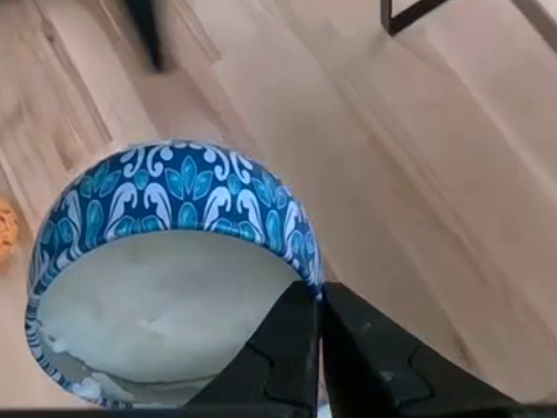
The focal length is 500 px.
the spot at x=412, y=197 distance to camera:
12.3 inches.
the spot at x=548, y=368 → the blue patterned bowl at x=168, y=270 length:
10.3 inches.
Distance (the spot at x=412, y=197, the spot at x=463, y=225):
1.4 inches.
